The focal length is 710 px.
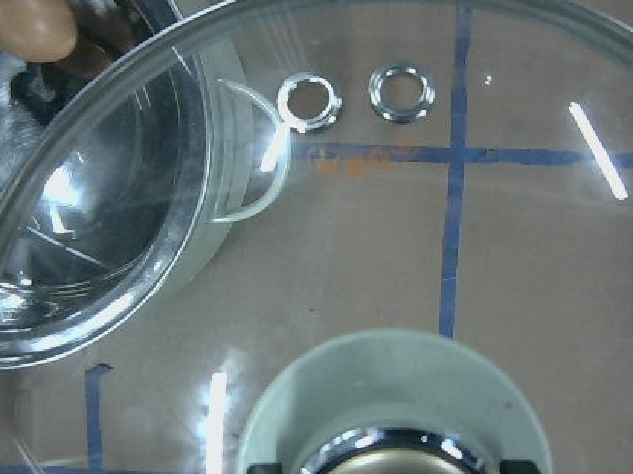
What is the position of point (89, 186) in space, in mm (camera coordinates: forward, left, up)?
(399, 127, 28)

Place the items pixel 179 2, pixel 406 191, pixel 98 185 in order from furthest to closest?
pixel 406 191 > pixel 98 185 > pixel 179 2

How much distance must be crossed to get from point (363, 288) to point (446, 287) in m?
0.056

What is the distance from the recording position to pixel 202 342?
0.490 meters

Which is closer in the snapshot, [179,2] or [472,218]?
[179,2]

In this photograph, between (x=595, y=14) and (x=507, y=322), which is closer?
(x=595, y=14)

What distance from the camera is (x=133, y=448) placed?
1.656 feet

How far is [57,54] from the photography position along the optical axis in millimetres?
391

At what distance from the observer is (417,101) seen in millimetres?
443

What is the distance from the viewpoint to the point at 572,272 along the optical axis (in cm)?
46.8

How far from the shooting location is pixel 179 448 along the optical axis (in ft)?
1.651

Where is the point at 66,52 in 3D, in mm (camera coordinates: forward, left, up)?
(394, 137, 102)

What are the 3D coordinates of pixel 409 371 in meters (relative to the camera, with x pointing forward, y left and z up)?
(0.150, -0.020, -0.029)

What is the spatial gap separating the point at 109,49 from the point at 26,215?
0.816 feet

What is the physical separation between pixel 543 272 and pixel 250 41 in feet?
0.801

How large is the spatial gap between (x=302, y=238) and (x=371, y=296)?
2.41 inches

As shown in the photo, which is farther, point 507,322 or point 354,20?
point 507,322

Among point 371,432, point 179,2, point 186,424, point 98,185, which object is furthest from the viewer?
point 186,424

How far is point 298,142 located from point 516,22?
10.64 inches

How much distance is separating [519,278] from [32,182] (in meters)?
0.352

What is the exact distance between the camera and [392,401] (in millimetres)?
146

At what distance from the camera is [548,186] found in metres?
0.457

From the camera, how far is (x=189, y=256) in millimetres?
381
